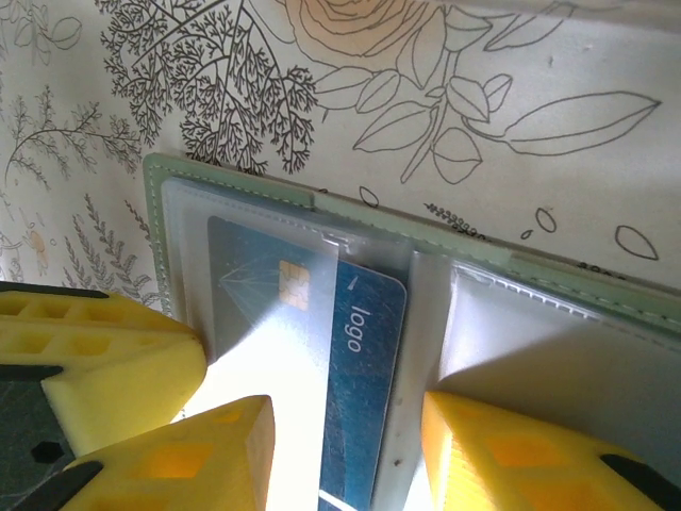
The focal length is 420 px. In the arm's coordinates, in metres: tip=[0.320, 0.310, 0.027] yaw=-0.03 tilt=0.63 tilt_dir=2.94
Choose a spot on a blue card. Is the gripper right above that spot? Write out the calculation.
Blue card: pixel (369, 297)
Spot straight below the gripper: (369, 392)
Offset right in the image ≈ -0.001 m
Offset up in the image ≈ 0.025 m
Image right, in the arm's axes = (cos(yaw), sin(yaw)) = (cos(-0.03), sin(-0.03)) = (1.000, -0.030)
Image up, in the arm's axes = (-sin(yaw), cos(yaw)) = (0.030, 1.000)
Move = offset right × image right + offset up × image up = -0.001 × (1.000, -0.030) + 0.025 × (0.030, 1.000) = (0.000, 0.025) m
Target = tip + move = (0.320, 0.310) + (0.000, 0.025) = (0.320, 0.335) m
Distance to move = √(0.000² + 0.025²) = 0.025 m
Lined up (within 0.02 m)? 0.025 ≥ 0.02, so no
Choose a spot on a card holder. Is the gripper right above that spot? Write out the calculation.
Card holder: pixel (509, 327)
Spot straight below the gripper: (369, 392)
Offset right in the image ≈ 0.028 m
Offset up in the image ≈ 0.025 m
Image right, in the arm's axes = (cos(yaw), sin(yaw)) = (cos(-0.03), sin(-0.03)) = (1.000, -0.030)
Image up, in the arm's axes = (-sin(yaw), cos(yaw)) = (0.030, 1.000)
Move = offset right × image right + offset up × image up = 0.028 × (1.000, -0.030) + 0.025 × (0.030, 1.000) = (0.029, 0.024) m
Target = tip + move = (0.320, 0.310) + (0.029, 0.024) = (0.349, 0.334) m
Distance to move = √(0.029² + 0.024²) = 0.038 m
Lined up (within 0.02 m)? 0.038 ≥ 0.02, so no
